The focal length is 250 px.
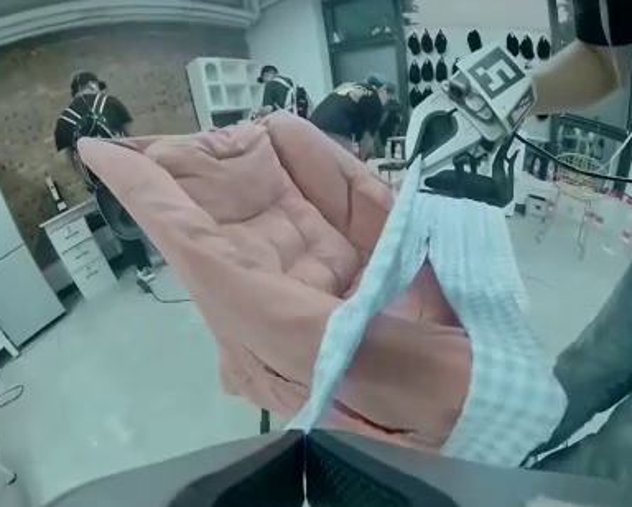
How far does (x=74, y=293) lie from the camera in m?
1.733

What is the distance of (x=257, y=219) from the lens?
21.32 inches

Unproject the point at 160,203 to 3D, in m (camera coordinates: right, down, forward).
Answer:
(-0.202, -0.074, 0.298)

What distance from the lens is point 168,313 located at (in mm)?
1323

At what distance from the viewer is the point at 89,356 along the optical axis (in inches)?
39.81

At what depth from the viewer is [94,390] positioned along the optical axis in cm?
79.6

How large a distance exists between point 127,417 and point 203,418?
0.354m

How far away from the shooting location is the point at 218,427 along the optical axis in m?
0.674

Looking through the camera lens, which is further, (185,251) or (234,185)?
(234,185)

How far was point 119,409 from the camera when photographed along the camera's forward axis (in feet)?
2.365

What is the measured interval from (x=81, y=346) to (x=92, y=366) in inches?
11.48

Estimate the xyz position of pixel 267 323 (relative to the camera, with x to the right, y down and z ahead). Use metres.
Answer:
(-0.056, 0.080, 0.275)

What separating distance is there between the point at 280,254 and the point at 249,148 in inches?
10.00

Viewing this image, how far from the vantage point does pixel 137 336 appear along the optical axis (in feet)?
3.752

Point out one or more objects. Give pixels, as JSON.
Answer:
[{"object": "cloth", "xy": [476, 308]}]

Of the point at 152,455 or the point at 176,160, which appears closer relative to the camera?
the point at 176,160

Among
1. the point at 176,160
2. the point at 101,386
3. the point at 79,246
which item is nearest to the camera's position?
the point at 176,160

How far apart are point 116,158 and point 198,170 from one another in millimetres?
151
